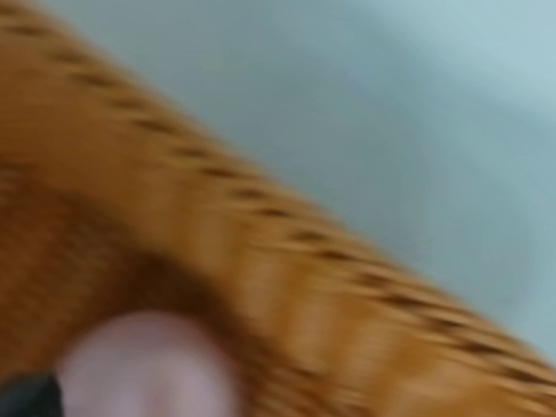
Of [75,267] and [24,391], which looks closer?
[24,391]

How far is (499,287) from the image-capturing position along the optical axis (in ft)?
1.105

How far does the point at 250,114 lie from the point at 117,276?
8.3 cm

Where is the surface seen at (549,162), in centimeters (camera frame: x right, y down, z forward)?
(10.7, -1.8, 34.2)

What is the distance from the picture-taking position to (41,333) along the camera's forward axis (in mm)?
340

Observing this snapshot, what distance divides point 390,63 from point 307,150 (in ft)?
0.162

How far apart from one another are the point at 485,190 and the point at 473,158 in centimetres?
1.4

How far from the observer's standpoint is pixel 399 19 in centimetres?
35.7

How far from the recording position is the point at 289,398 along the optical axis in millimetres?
334

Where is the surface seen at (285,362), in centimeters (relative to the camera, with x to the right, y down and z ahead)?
(0.3, 5.9, 33.6)

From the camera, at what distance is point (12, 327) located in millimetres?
341

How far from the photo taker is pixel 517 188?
1.122 feet

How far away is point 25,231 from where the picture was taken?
346mm

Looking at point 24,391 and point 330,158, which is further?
point 330,158

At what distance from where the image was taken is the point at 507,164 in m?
0.344

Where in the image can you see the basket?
[358, 337]

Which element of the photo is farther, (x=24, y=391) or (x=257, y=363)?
(x=257, y=363)

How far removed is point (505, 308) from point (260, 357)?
96mm
